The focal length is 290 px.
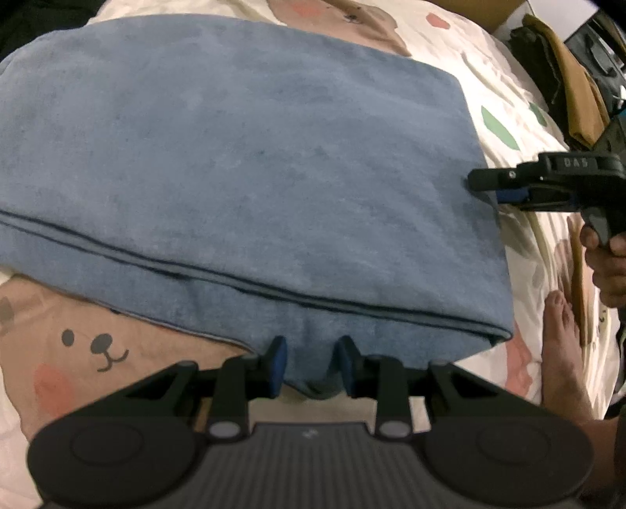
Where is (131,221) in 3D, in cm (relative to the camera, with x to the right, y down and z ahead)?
(-11.7, -3.6, 16.0)

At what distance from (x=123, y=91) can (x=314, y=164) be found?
18.9 centimetres

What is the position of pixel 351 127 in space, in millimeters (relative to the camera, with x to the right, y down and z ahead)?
(30, -123, 217)

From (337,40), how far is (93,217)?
284 millimetres

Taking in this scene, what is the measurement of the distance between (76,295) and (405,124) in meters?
0.30

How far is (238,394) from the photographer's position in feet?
0.25

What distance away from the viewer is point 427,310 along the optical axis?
7.33 inches

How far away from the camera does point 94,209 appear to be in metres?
0.15

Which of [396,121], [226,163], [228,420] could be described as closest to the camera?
[228,420]

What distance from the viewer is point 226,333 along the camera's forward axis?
0.17 metres

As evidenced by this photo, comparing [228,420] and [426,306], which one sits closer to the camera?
[228,420]

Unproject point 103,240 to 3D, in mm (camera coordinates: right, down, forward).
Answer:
(-134, -25, 152)

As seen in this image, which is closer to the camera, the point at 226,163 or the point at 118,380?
the point at 118,380

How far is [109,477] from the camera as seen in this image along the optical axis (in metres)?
0.04

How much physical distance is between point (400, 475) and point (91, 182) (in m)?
0.24

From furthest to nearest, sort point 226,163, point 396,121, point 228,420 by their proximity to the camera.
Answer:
point 396,121, point 226,163, point 228,420

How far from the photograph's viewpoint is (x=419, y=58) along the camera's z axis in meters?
0.28

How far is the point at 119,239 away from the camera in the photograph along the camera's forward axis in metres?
0.15

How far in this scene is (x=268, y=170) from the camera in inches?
7.59

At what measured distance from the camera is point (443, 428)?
0.06m

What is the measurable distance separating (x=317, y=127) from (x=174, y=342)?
186 millimetres

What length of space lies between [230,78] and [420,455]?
277mm

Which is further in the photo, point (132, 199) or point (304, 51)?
point (304, 51)
